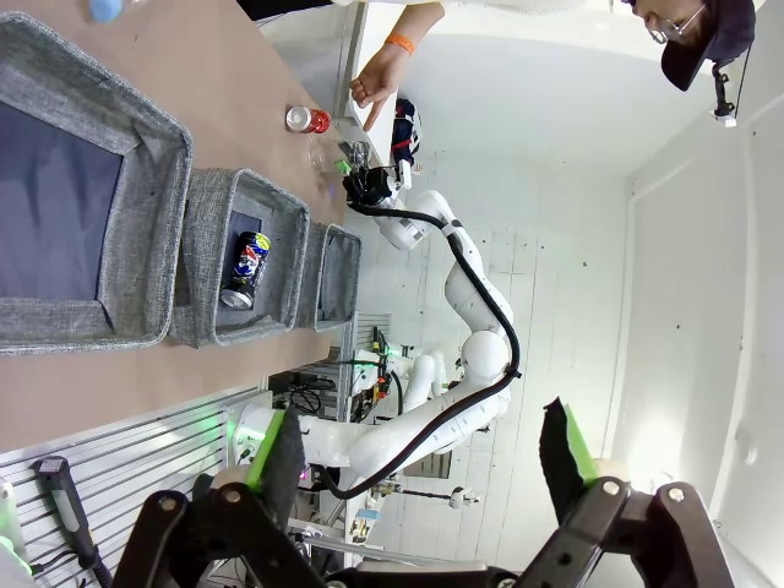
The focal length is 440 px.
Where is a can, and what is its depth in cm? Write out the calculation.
Location: (238, 294)
Edges: (234, 307), (257, 232)
Apparent span = √((257 − 234)² + (307 − 232)²) = 78 px
Physical span ≈ 12.0 cm
Distance from the camera = focal length × physical span ÷ apparent span = 440 × 12.0 ÷ 78 = 67.7 cm
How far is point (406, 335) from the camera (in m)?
3.611
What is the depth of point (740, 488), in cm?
150.6
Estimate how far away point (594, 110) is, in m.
2.419
